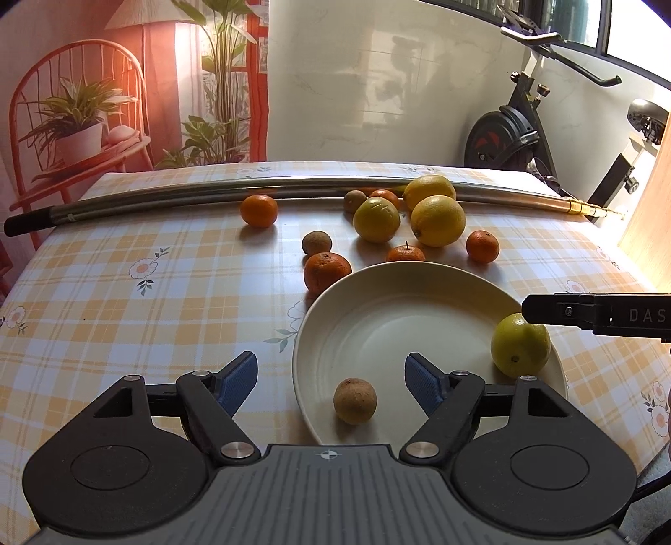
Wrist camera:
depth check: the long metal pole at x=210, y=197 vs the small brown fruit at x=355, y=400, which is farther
The long metal pole
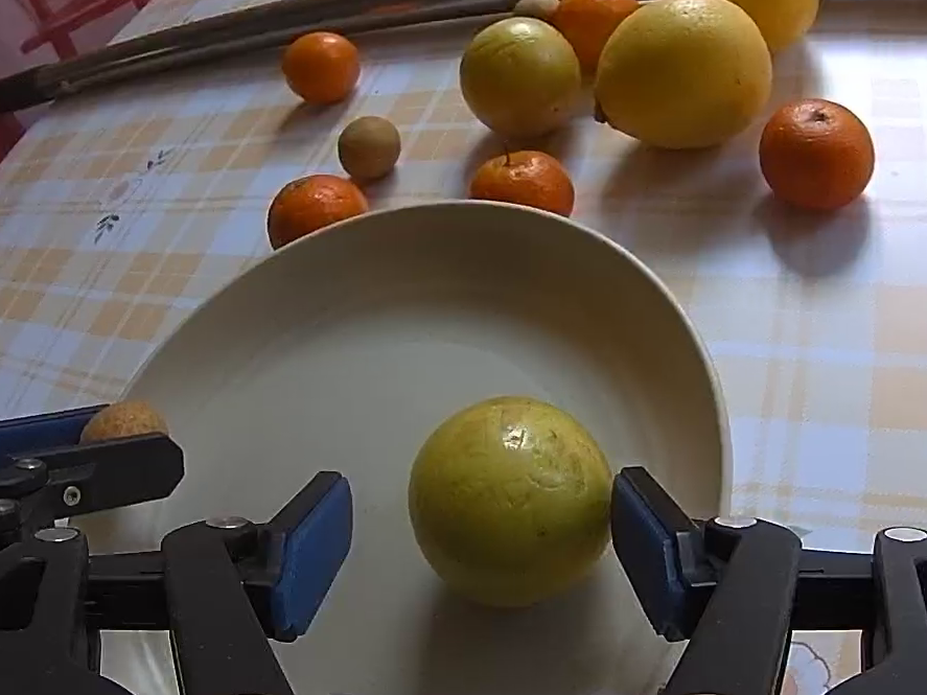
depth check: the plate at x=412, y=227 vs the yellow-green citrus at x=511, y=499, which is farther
The plate
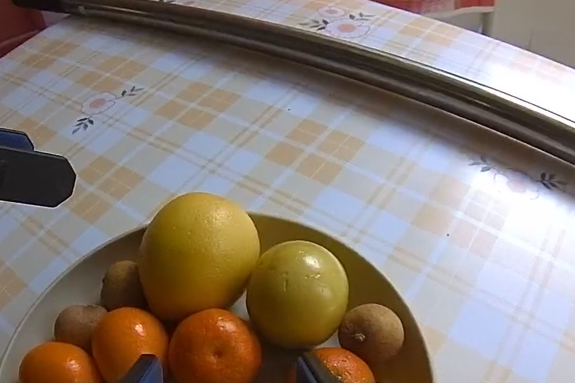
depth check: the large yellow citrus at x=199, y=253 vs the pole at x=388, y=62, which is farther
The pole
